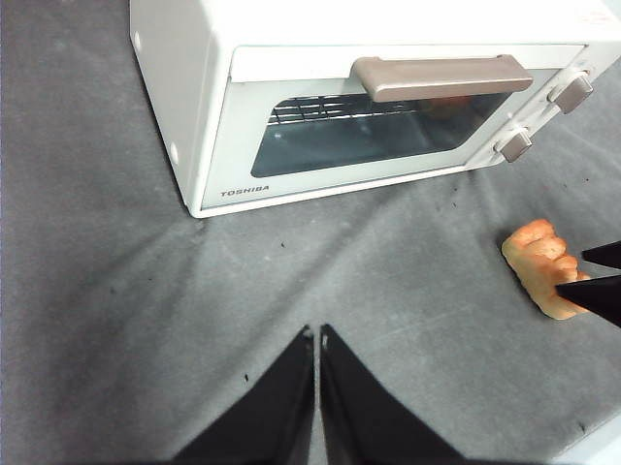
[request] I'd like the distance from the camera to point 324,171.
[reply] 37.9 cm.
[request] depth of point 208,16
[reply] 22.1 cm.
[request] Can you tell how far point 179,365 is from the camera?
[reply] 32.6 cm.
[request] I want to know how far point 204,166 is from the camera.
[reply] 30.1 cm.
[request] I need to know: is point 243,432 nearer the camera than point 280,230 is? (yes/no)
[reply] Yes.
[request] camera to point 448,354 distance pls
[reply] 40.8 cm.
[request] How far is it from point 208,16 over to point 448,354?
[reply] 33.8 cm.
